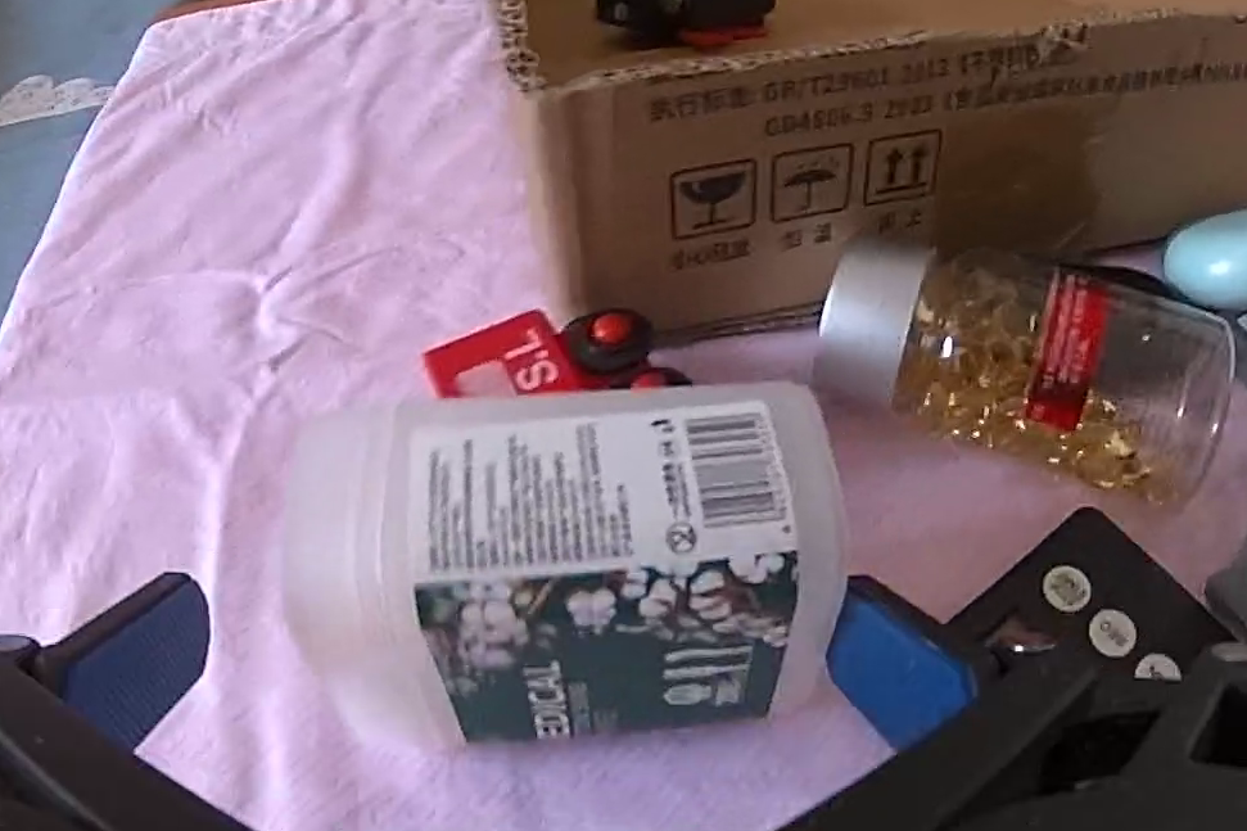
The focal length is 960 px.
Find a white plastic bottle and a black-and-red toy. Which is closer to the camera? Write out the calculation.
White plastic bottle: pixel (566, 563), depth ≈ 12.6 cm
Black-and-red toy: pixel (703, 0), depth ≈ 29.9 cm
Depths: 12.6 < 29.9
Answer: white plastic bottle
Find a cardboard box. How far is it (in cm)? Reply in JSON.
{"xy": [1066, 76], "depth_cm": 19.5}
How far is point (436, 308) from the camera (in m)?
0.26
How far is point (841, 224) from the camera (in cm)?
21.8
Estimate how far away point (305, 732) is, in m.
0.17
